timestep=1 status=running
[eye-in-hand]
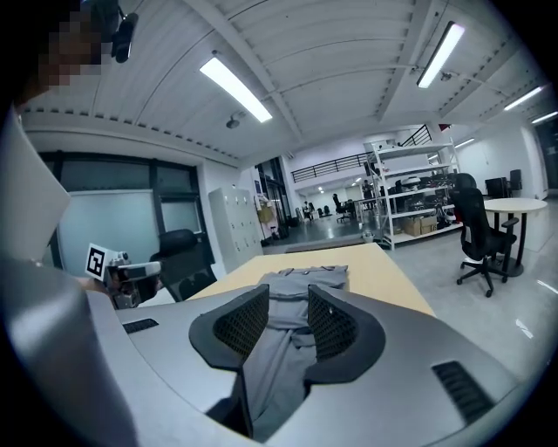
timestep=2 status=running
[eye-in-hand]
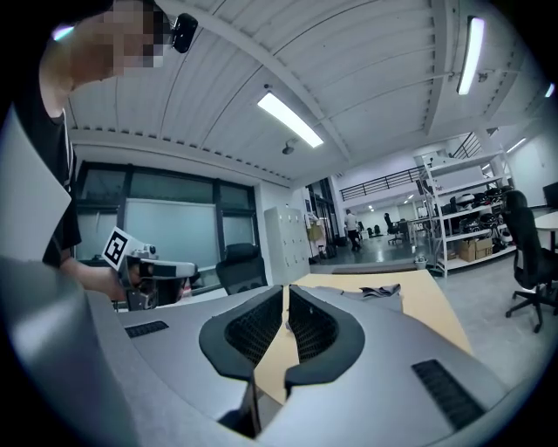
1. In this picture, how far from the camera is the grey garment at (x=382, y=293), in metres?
approximately 0.50 m
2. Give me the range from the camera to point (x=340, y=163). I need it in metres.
approximately 2.97 m
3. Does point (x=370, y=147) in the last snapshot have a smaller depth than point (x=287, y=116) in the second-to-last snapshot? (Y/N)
N
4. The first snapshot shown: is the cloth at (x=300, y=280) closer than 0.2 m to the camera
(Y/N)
N
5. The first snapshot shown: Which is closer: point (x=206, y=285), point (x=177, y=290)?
point (x=177, y=290)
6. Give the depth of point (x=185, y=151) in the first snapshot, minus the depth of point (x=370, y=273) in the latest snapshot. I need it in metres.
-0.41 m
